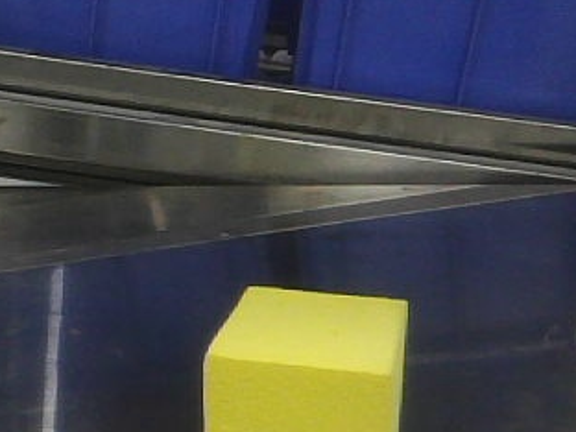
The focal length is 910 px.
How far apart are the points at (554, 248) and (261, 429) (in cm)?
55.9
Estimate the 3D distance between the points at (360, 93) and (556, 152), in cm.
16.2
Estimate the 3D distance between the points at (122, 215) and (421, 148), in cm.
24.0
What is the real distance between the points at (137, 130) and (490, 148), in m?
0.275
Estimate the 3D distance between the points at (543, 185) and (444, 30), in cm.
14.6
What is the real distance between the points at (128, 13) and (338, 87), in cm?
18.4
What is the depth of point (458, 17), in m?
0.711
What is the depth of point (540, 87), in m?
0.731
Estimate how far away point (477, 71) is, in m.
0.723
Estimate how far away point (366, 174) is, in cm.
68.4
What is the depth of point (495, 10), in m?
0.707
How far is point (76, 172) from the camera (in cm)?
76.7
